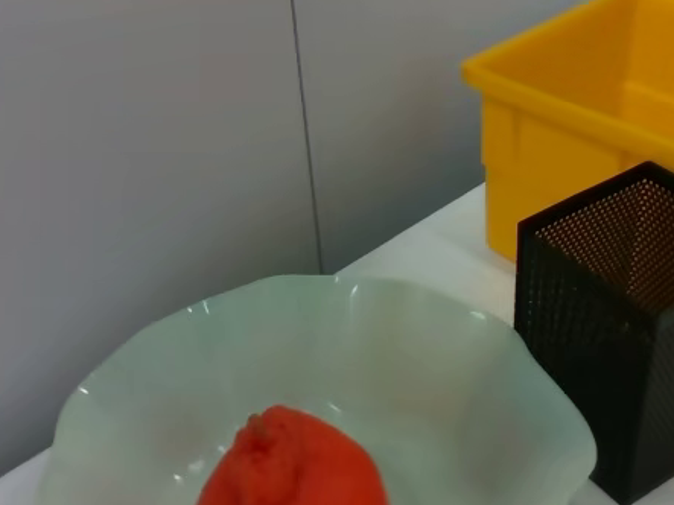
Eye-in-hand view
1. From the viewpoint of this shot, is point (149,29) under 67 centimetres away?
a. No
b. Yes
b.
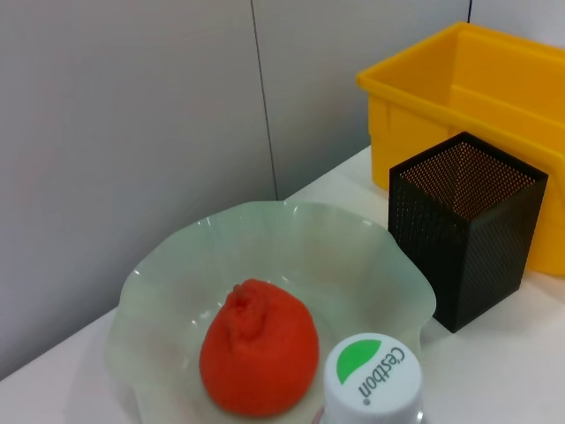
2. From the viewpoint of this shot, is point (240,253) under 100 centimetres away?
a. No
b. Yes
b.
